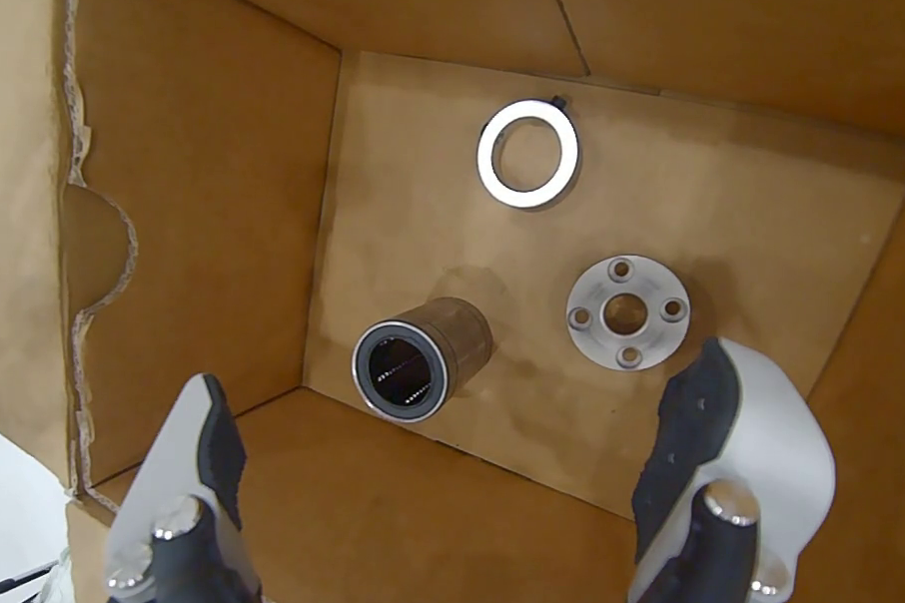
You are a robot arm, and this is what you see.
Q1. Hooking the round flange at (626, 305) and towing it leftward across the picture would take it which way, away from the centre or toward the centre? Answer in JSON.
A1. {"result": "toward the centre"}

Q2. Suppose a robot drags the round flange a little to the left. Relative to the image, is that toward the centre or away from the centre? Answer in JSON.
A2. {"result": "toward the centre"}

